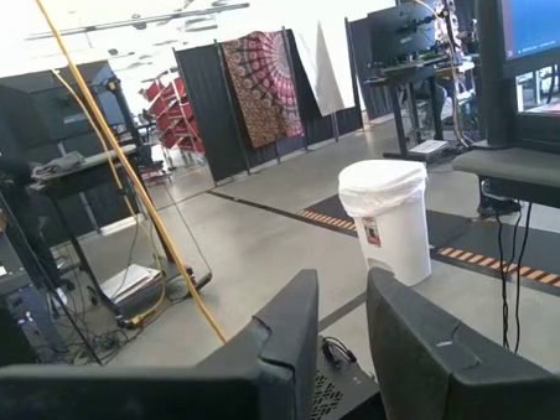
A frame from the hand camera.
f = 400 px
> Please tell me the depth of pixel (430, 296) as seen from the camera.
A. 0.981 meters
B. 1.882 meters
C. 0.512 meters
B.
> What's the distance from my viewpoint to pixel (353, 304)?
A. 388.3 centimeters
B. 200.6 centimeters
B.
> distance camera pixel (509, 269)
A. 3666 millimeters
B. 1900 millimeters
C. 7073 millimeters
B.
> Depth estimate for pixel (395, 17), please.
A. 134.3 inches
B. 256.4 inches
A.
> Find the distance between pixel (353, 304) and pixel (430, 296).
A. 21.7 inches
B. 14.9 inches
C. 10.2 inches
B.
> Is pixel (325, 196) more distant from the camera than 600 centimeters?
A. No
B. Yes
A.
